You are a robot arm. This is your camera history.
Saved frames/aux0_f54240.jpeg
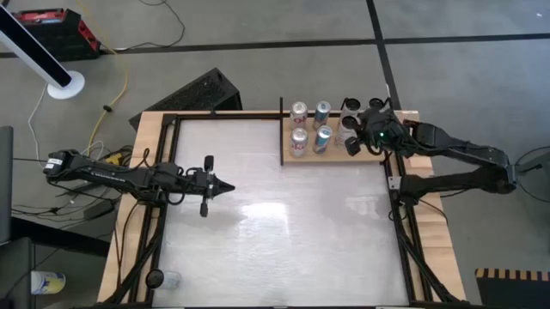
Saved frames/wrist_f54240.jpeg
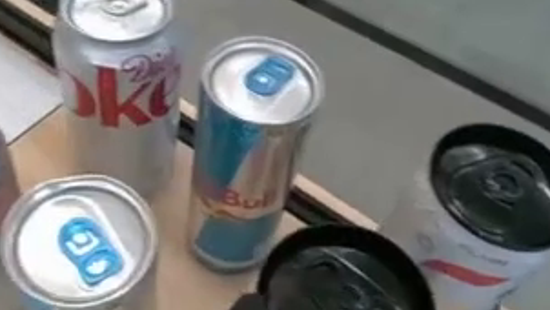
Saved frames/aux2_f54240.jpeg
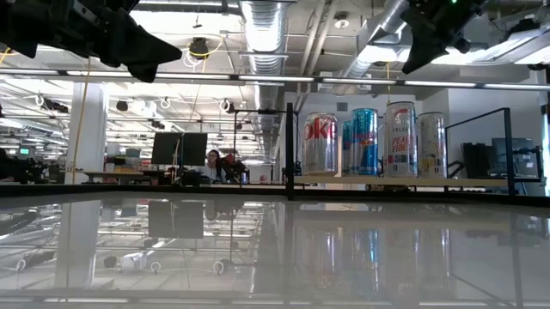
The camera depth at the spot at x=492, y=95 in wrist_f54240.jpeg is 1739 millimetres.
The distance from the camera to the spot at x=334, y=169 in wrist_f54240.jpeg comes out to 1500 millimetres.
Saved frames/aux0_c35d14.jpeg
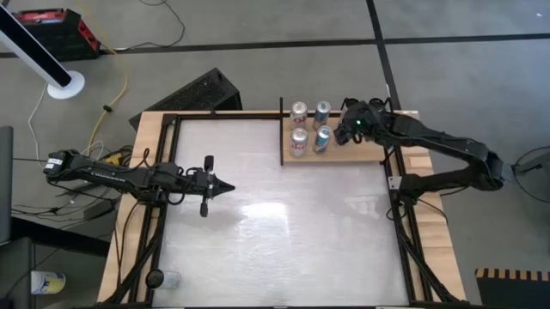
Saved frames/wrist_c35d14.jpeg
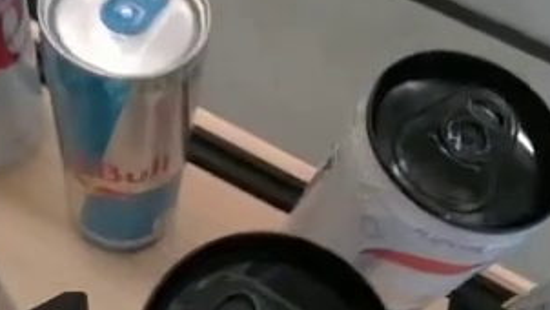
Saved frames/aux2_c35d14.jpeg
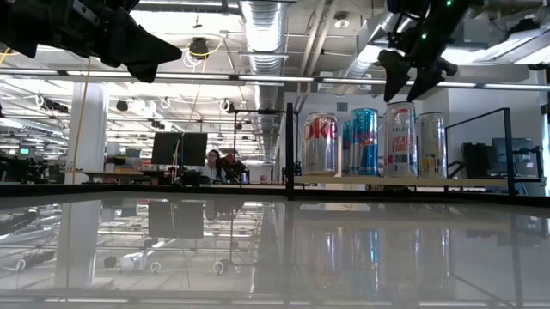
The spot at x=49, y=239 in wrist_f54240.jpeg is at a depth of 194 millimetres.
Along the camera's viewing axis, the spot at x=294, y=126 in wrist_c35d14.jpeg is 1383 millimetres out.
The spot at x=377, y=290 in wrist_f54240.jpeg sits 183 millimetres from the camera.
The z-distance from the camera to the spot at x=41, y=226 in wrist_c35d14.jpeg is 276 millimetres.
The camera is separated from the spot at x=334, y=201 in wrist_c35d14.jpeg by 164 millimetres.
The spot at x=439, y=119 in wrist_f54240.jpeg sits 1658 millimetres from the camera.
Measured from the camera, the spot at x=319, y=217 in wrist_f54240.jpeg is 407 millimetres away.
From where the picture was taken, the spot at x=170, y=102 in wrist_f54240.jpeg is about 319 millimetres away.
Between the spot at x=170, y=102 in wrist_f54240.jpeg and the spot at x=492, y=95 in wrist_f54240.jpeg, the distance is 1570 millimetres.
